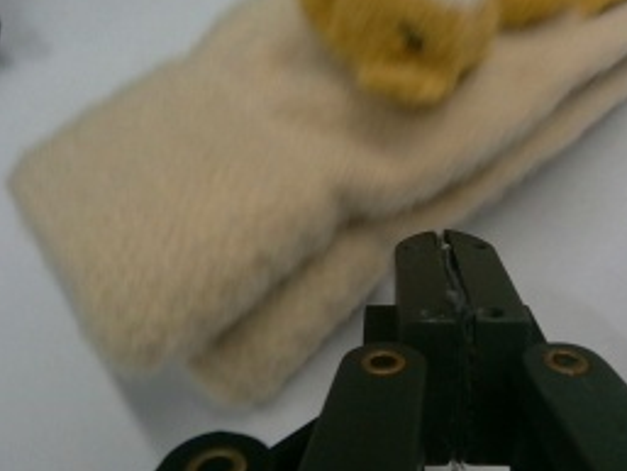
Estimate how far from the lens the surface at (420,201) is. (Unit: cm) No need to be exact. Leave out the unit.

12

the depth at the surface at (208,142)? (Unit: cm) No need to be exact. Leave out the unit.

13

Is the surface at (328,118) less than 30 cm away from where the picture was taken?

yes

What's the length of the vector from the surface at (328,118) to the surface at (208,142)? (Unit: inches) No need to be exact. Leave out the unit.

1

